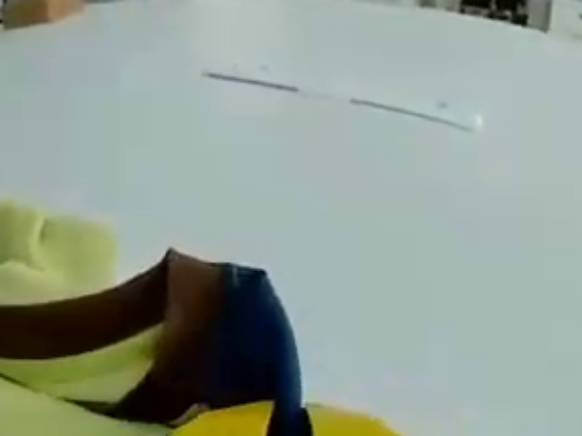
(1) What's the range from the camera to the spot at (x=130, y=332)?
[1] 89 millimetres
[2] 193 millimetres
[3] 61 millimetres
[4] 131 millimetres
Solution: [4] 131 millimetres
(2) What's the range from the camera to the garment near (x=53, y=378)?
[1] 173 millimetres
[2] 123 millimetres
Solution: [2] 123 millimetres
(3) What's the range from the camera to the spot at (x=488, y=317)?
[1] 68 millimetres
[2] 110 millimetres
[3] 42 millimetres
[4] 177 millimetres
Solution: [4] 177 millimetres
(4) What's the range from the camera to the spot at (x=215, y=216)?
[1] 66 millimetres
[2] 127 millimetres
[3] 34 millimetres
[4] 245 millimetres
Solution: [4] 245 millimetres
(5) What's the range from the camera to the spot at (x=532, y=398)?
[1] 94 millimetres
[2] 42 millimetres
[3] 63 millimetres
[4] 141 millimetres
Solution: [4] 141 millimetres
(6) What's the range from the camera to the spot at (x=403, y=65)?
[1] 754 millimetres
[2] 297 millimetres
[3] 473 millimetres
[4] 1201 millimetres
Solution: [3] 473 millimetres
